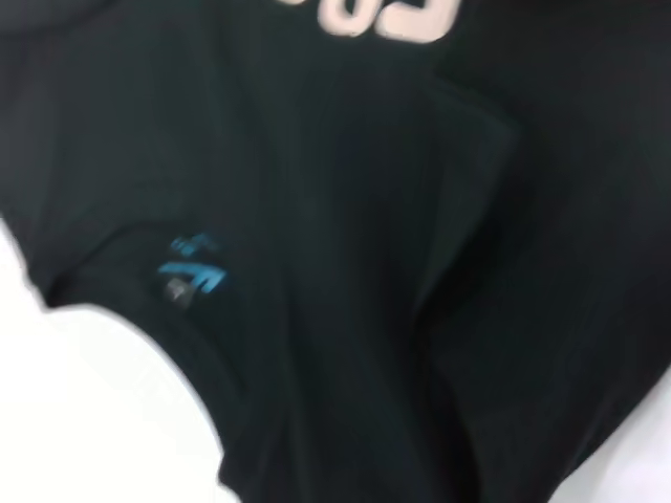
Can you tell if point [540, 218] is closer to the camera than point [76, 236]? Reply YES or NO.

YES

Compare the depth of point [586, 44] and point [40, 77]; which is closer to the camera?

Point [586, 44] is nearer the lens.

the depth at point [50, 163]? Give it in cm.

38.9 cm or so.

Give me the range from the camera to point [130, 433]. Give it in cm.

31.9 cm.

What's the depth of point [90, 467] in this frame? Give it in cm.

It's 32.7 cm away.

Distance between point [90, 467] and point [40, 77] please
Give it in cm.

Estimated: 24.7 cm.

